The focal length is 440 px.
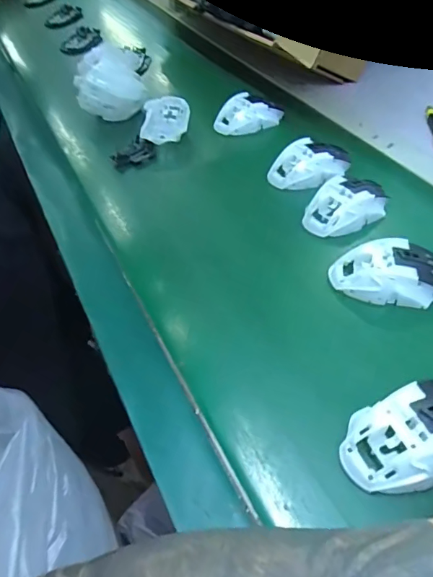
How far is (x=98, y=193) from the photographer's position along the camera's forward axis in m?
0.60

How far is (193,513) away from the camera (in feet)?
1.03

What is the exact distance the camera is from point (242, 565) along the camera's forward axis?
0.23 metres

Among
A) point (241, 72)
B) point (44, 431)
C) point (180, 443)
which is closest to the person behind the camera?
point (180, 443)

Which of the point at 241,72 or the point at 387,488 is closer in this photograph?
the point at 387,488

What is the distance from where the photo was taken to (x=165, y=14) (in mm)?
1145

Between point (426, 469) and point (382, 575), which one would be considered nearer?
point (382, 575)

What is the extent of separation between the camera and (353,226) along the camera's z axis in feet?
1.67

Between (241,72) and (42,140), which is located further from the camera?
(241,72)

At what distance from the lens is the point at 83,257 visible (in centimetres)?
49.4

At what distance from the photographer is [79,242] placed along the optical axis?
511 millimetres

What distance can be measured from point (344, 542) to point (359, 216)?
36.7 centimetres

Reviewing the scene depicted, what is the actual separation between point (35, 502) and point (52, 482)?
48 millimetres

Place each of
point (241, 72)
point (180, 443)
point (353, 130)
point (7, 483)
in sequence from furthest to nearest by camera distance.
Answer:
point (241, 72) → point (353, 130) → point (7, 483) → point (180, 443)

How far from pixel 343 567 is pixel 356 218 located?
377mm

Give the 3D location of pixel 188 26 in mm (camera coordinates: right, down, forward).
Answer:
(-66, -619, 1042)

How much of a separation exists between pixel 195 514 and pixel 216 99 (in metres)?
0.61

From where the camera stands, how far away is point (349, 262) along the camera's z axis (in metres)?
0.47

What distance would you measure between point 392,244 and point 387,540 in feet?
0.99

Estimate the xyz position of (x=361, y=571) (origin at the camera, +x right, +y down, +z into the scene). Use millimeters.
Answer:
(69, 135, 210)

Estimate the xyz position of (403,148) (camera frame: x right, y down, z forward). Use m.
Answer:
(0.265, -0.199, 0.628)

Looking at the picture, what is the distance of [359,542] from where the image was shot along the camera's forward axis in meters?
0.22

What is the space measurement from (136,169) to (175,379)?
358 mm
